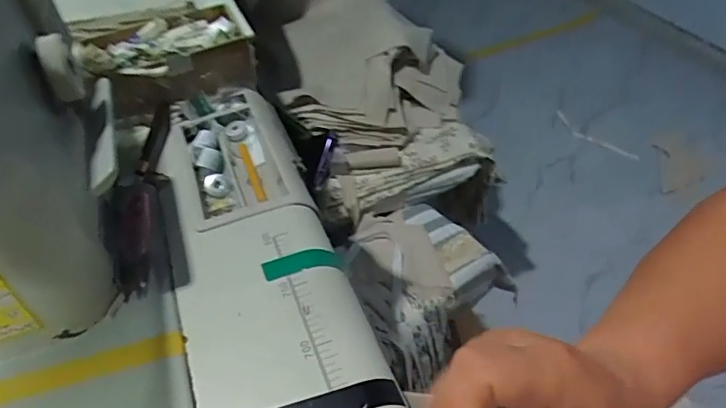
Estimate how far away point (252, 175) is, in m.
0.456
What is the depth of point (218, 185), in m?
0.456
